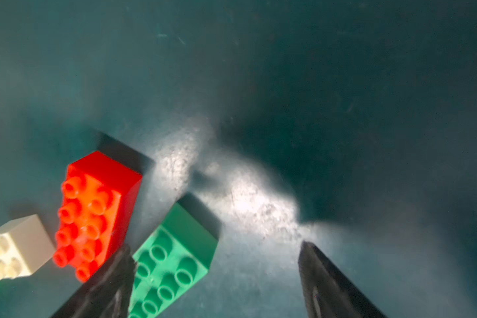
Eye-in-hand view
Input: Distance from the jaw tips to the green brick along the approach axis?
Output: Approx. 0.010 meters
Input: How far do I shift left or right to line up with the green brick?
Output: Left by 0.017 meters
